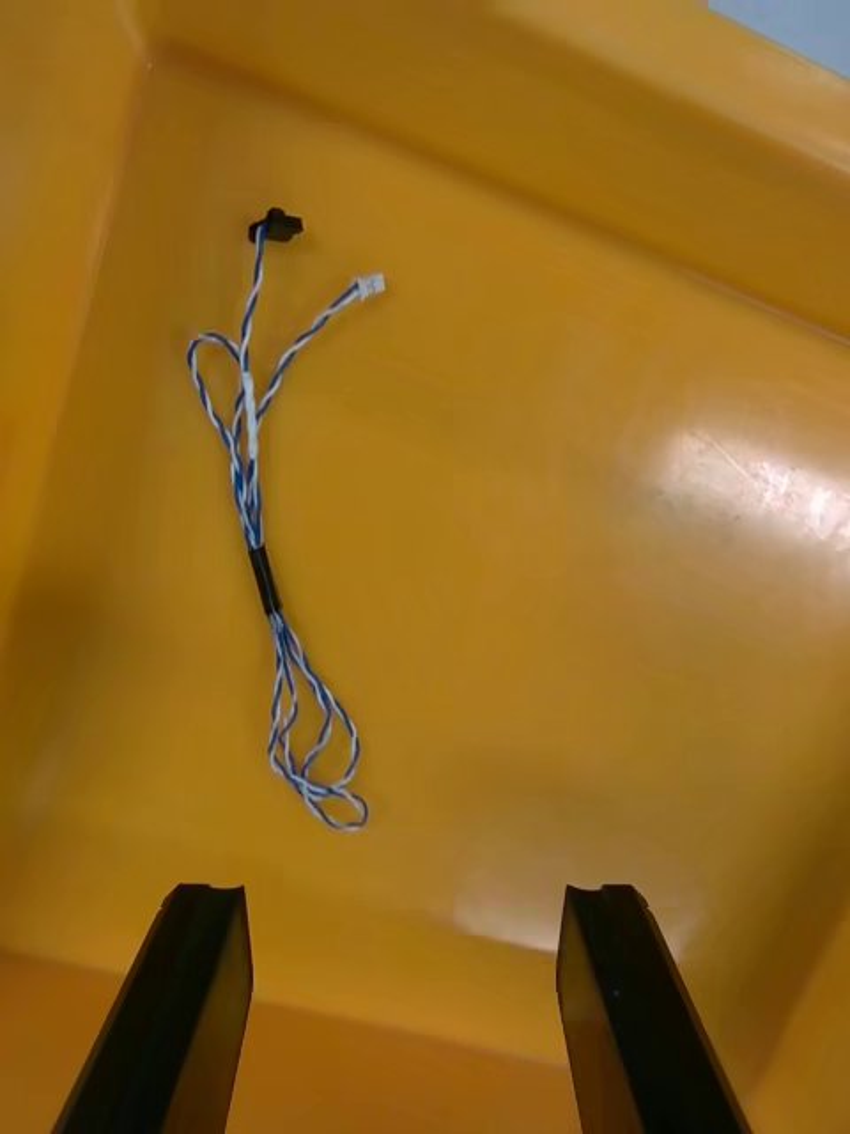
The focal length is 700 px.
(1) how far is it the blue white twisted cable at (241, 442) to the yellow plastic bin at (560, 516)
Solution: 94 mm
